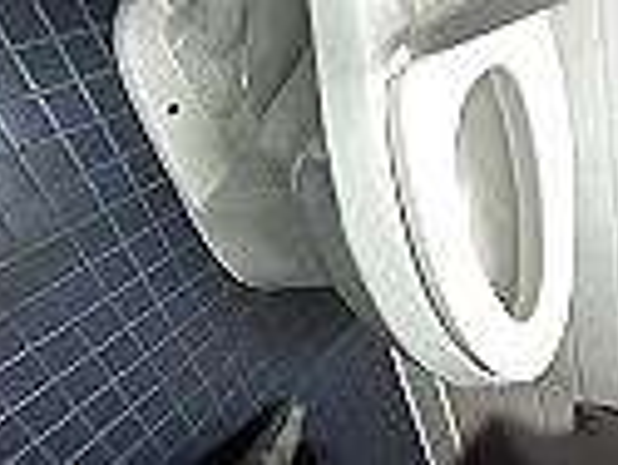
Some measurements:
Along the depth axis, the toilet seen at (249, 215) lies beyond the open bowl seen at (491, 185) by 3.7 inches.
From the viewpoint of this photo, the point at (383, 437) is 42.5 inches away.
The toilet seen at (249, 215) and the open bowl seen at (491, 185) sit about 13.0 inches from each other.
